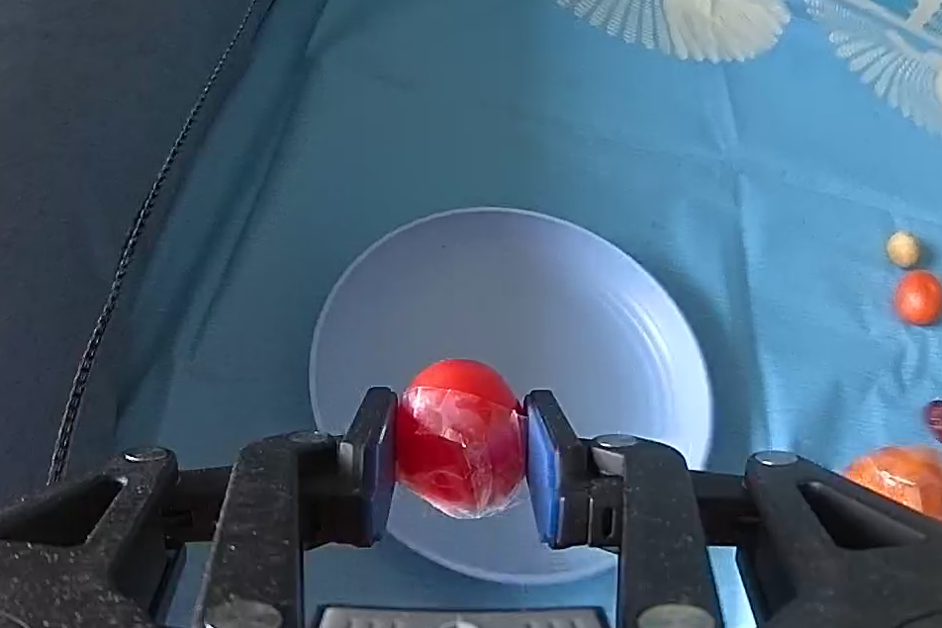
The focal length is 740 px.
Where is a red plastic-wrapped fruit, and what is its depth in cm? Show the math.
Position in the image: (461, 426)
Endpoints: (460, 359), (460, 516)
Span in the image = 516 - 359 = 157 px
Real span ~ 3.0 cm
Depth = focal length * real span / span in the image = 740 * 3.0 / 157 = 14.1 cm
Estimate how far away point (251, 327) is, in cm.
33.9
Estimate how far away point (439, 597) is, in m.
0.290
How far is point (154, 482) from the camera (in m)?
0.086
